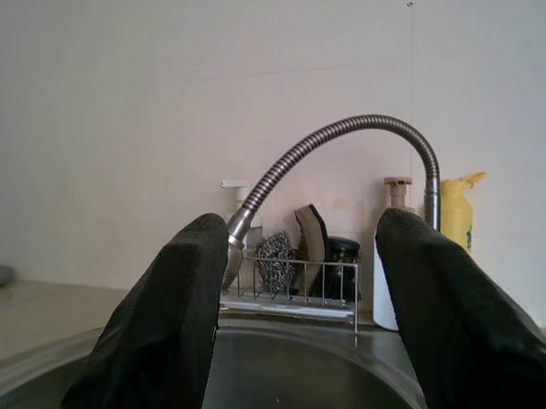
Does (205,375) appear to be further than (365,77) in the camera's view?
No

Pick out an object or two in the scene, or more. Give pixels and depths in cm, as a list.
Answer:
- faucet (339, 128): 34.3 cm

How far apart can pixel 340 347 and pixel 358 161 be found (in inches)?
9.85

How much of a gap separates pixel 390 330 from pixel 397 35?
39.9 cm

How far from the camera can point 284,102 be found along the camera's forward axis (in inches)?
20.96

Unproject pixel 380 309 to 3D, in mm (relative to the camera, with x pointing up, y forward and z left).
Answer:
(-136, 428, -133)

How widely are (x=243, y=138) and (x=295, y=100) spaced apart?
0.100m

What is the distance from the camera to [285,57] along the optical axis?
53.2 centimetres

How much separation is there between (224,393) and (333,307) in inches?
6.74

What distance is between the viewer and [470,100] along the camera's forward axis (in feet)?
1.504

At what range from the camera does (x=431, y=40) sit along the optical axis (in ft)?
1.554

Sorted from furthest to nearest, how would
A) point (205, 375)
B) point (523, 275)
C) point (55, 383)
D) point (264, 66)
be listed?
point (264, 66)
point (523, 275)
point (55, 383)
point (205, 375)

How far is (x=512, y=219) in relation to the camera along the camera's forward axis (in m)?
0.440

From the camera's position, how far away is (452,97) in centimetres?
46.5

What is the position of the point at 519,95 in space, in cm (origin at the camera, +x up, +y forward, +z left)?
(13.5, 44.3, -31.6)

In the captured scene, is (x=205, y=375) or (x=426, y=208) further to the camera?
(x=426, y=208)

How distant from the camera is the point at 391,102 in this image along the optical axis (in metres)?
0.487

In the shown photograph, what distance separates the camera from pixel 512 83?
0.446 meters
